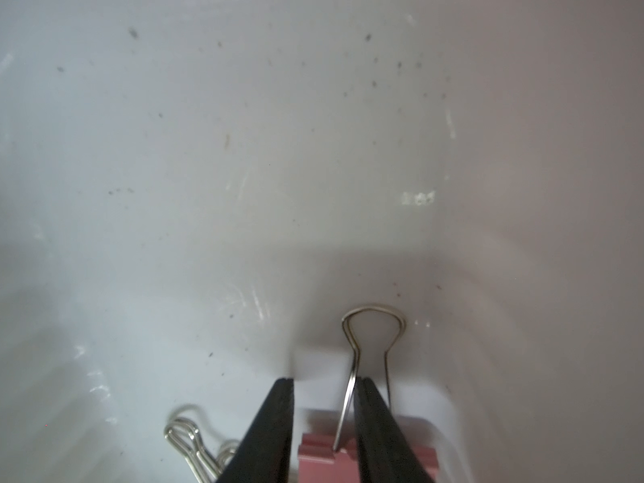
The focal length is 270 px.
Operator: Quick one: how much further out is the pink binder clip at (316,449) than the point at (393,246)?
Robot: 0.8 inches
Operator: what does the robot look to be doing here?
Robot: picking clips from a white bin
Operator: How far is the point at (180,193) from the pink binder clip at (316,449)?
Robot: 3.8 inches
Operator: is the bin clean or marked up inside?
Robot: It's marked up, with dark specks and scuffs on the inside.
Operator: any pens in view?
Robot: no, none in view
